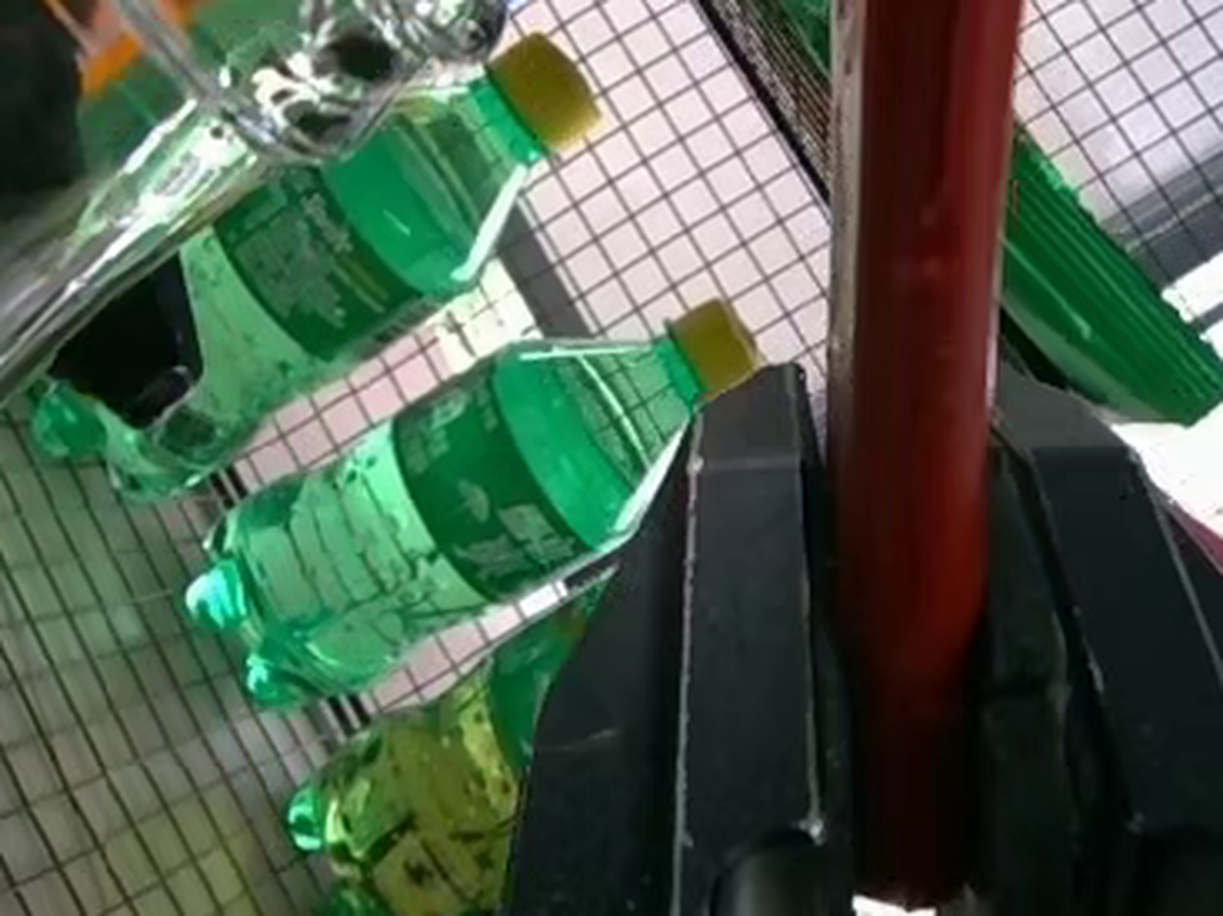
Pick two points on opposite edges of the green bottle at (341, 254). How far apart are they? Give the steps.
True span ≈ 16.4 cm
Endpoints: (61, 458), (581, 80)
Span in the image = √((581 − 61)² + (458 − 80)²) = 643 px
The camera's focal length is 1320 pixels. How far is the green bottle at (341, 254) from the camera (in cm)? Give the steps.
Depth = focal length × true span ÷ span in the image = 1320 × 16.4 ÷ 643 = 33.7 cm
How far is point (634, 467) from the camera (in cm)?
33.4
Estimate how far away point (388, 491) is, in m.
0.33
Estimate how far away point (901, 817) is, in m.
0.07
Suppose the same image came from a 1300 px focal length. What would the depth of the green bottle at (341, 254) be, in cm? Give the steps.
Depth = focal length × true span ÷ span in the image = 1300 × 16.4 ÷ 643 = 33.2 cm
